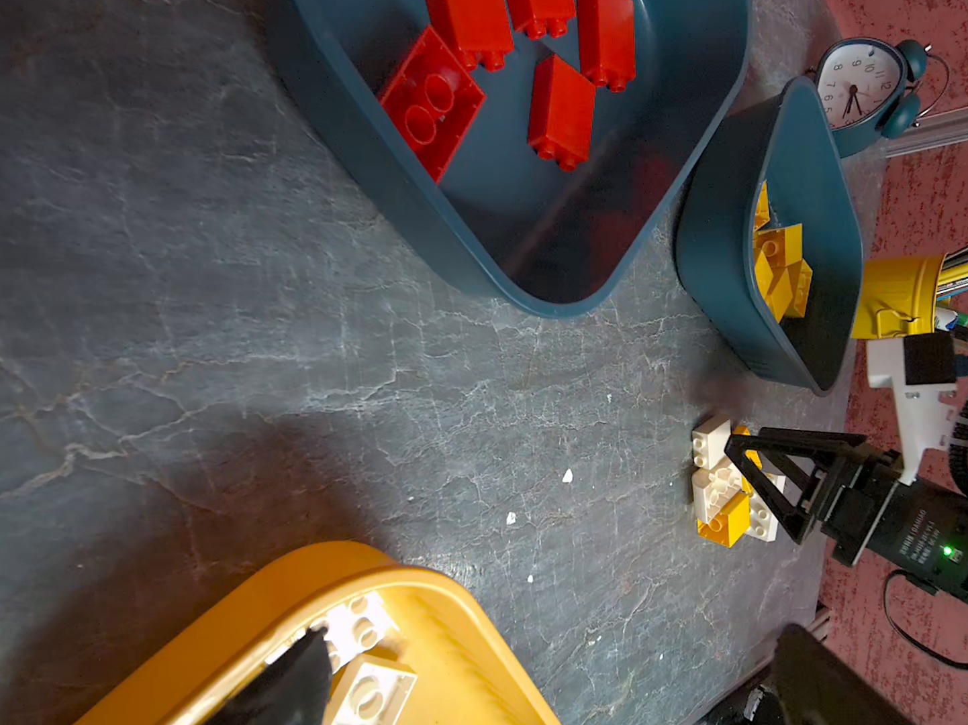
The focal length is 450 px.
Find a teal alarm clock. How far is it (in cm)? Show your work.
Pixel: (868, 77)
Endpoints: (865, 37), (902, 132)
Apparent size = sqrt((902 - 865)^2 + (132 - 37)^2) = 102 px
Physical size: about 9.5 cm
Distance from the camera = focal length * physical size / apparent size = 450 * 9.5 / 102 = 41.9 cm
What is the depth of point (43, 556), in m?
0.139
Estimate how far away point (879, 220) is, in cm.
75.3
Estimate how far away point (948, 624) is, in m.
0.653
